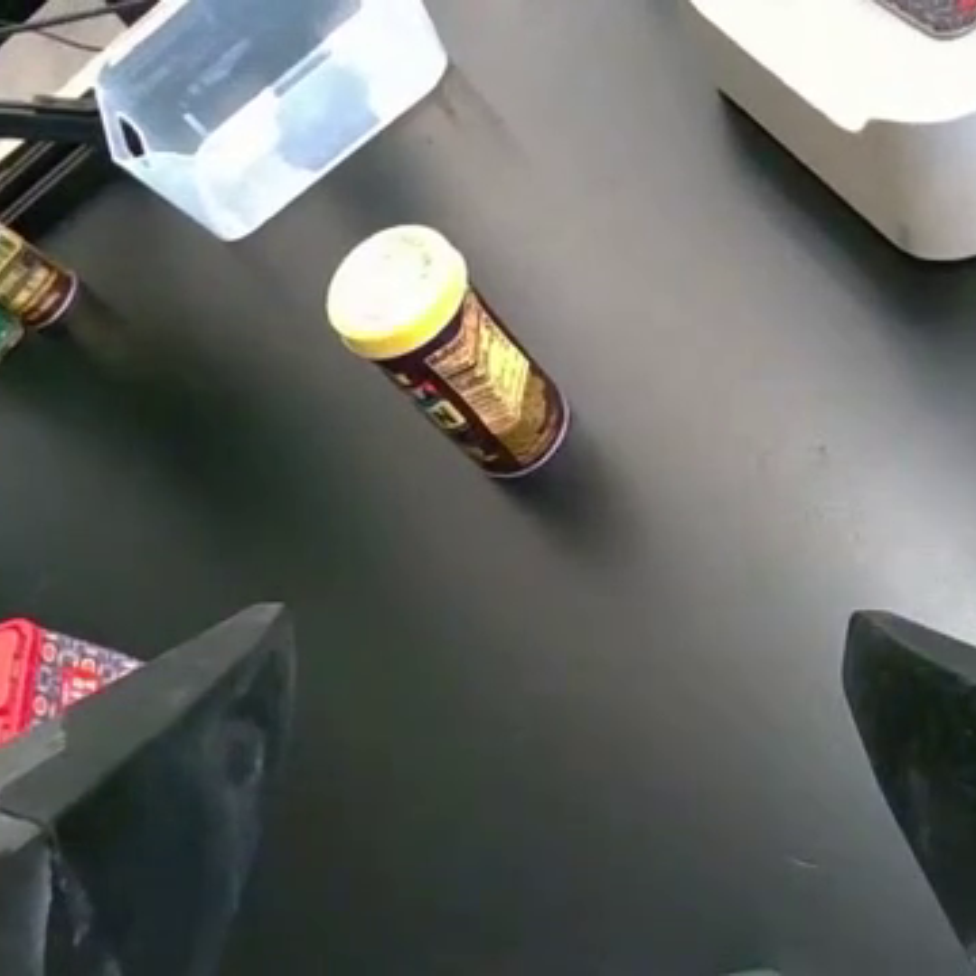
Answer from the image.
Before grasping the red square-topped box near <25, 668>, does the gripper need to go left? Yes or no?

yes

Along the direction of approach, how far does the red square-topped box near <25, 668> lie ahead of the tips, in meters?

approx. 0.210 m

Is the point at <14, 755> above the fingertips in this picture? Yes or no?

no

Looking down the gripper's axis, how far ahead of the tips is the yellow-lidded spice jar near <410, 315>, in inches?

approx. 7.9 in

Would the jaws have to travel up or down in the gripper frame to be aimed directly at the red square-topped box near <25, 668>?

down

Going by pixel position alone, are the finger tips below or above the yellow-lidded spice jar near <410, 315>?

below

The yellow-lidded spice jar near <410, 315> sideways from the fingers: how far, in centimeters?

left 3.9 cm

